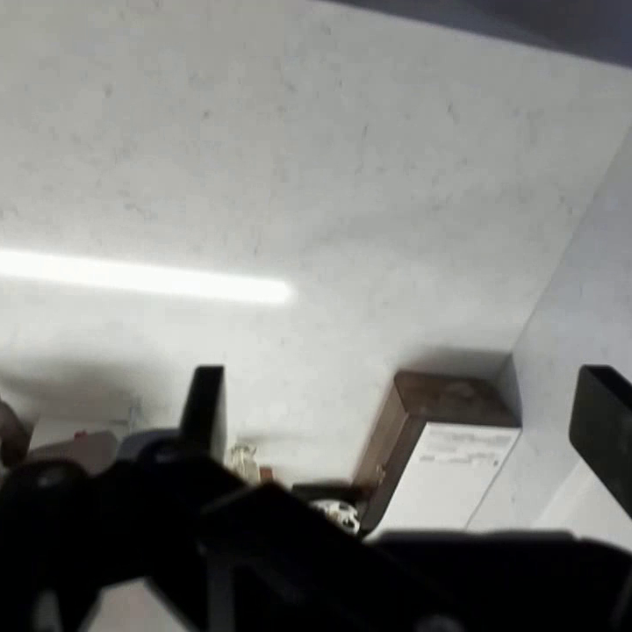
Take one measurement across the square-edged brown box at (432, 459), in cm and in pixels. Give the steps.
Real size ≈ 14.3 cm
Opposite edges: (371, 436), (491, 482)
Apparent size = sqrt((491 - 371)^2 + (482 - 436)^2) = 129 px
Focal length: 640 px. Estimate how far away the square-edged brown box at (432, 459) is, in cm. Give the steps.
Distance = focal length * real size / apparent size = 640 * 14.3 / 129 = 70.9 cm
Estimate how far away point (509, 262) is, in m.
0.644
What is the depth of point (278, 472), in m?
0.782
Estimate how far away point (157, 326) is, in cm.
63.5
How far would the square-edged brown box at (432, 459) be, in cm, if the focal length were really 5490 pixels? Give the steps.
Distance = focal length * real size / apparent size = 5490 * 14.3 / 129 = 608.6 cm
